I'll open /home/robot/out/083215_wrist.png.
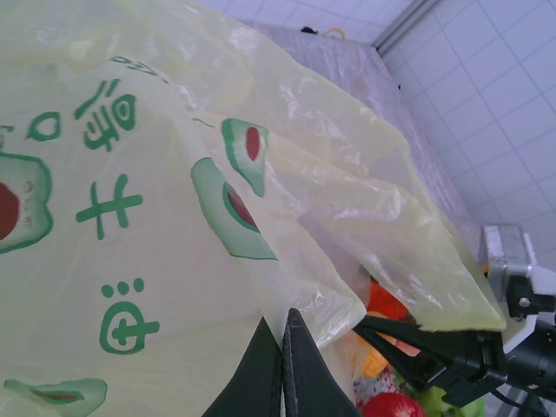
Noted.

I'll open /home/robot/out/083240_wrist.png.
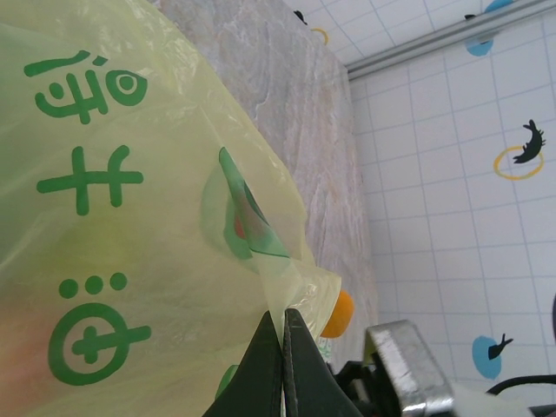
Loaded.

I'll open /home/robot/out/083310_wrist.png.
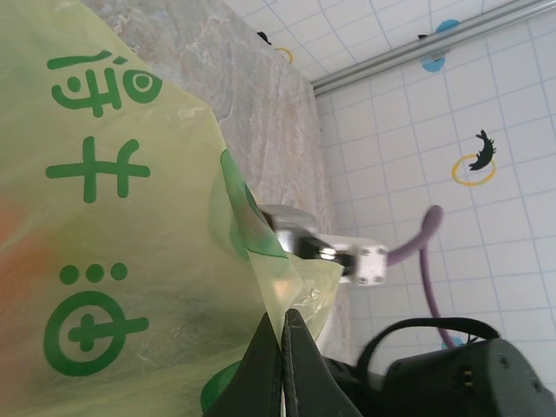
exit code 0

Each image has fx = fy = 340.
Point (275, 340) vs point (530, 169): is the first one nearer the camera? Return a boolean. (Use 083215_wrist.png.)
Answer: True
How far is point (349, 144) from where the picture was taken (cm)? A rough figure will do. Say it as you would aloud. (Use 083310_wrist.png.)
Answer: Eighty-three centimetres
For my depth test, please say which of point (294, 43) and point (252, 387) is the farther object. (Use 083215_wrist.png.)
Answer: Point (294, 43)
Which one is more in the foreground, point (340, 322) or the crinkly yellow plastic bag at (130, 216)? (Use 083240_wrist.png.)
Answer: The crinkly yellow plastic bag at (130, 216)
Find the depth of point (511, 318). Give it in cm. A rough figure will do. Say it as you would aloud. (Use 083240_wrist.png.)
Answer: Sixty-five centimetres
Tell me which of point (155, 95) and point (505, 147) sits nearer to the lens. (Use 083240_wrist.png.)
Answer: Point (155, 95)
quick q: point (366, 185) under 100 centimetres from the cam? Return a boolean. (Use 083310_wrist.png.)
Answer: True
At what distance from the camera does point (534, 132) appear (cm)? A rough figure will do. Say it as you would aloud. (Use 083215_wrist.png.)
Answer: Sixty-five centimetres
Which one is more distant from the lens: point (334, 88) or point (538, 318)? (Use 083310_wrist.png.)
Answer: Point (334, 88)
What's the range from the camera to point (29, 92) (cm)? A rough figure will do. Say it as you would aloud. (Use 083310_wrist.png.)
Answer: Eighteen centimetres
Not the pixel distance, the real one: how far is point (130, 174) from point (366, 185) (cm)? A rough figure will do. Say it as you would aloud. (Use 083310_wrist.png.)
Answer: Sixty-nine centimetres
